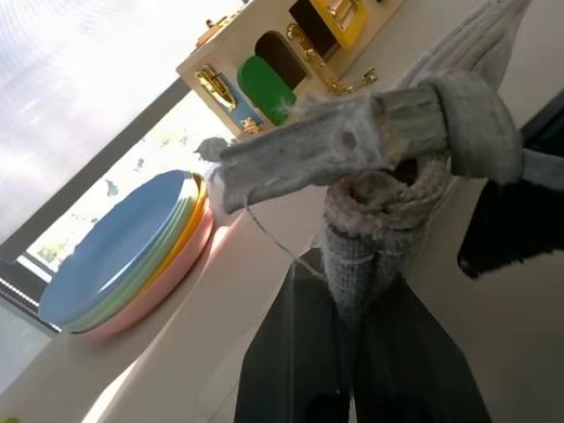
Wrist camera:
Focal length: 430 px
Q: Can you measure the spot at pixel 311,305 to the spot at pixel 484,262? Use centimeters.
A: That's roughly 5.6 cm.
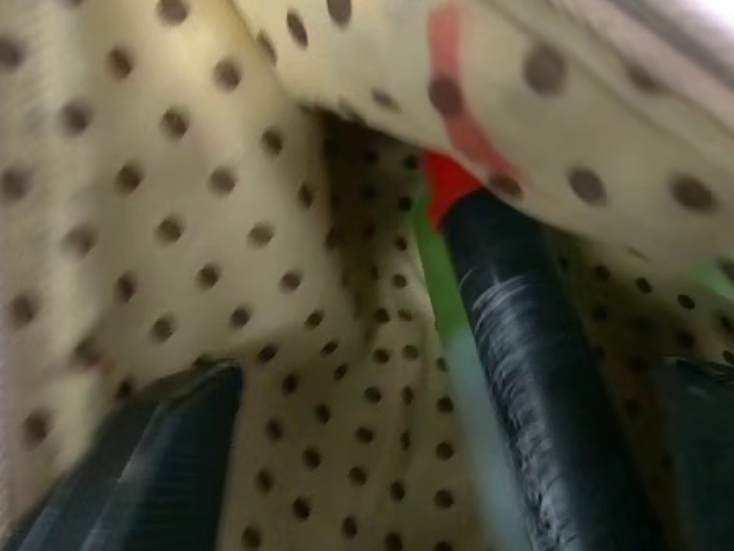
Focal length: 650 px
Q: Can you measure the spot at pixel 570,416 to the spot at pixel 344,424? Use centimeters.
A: That's roughly 4.4 cm.
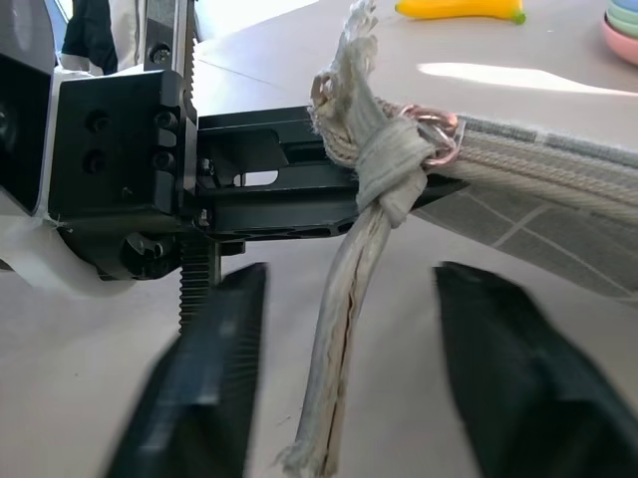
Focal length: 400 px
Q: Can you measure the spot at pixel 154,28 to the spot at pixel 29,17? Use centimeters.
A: That's roughly 2.9 cm.
